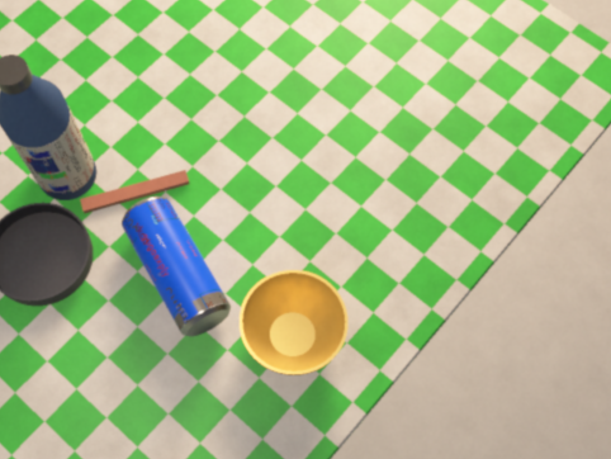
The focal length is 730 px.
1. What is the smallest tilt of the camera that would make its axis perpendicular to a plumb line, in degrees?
66
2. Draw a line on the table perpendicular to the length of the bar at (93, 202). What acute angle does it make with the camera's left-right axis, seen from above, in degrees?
67
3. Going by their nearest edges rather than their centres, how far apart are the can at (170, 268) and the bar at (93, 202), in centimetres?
2.6
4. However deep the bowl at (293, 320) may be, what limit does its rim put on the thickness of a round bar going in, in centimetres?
9.3
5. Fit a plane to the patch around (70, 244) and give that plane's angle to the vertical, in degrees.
90
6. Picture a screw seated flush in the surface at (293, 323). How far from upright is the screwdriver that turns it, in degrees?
0
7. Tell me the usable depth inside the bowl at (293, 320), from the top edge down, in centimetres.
4.4
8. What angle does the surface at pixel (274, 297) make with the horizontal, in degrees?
55
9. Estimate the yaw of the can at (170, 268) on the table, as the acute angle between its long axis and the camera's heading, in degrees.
36
